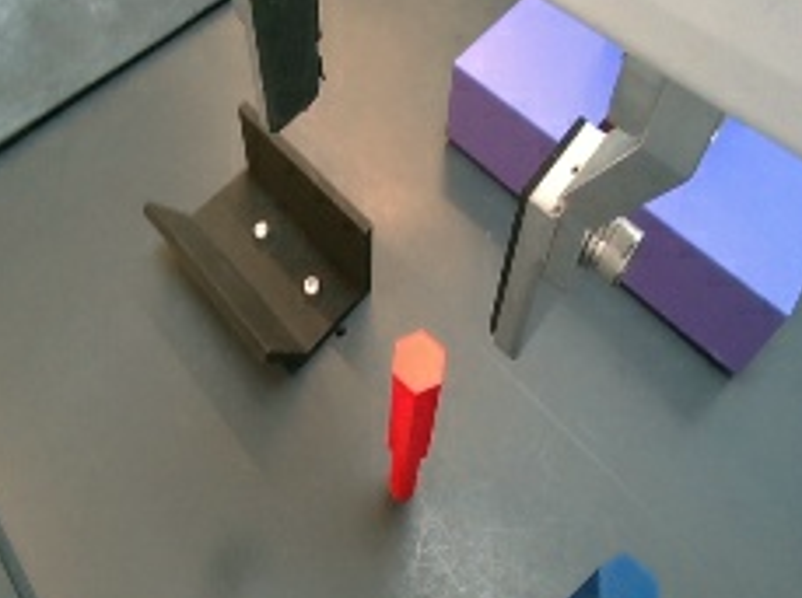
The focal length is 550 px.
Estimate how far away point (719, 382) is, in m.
0.334
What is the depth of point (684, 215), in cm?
32.1
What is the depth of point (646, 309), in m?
0.358
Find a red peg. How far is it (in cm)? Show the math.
Location: (418, 361)
Opposite edges: (390, 414), (432, 417)
Apparent size = sqrt((432 - 390)^2 + (417 - 414)^2) = 42 px
Actual size: about 1.8 cm
Depth = focal length * actual size / apparent size = 550 * 1.8 / 42 = 23.6 cm
